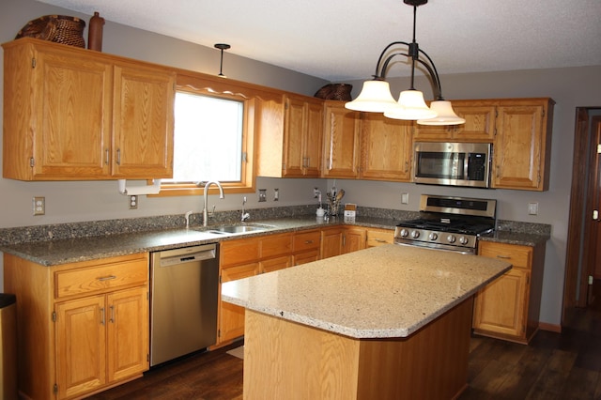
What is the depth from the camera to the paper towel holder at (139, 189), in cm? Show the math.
Edges: (118, 187), (161, 187)
Physical size across the line of sight ~ 31.7 cm
Size in pixels = 161 - 118 = 43 px
Focal length ~ 500 px
Depth = focal length * physical size / size in pixels = 500 * 31.7 / 43 = 368.6 cm
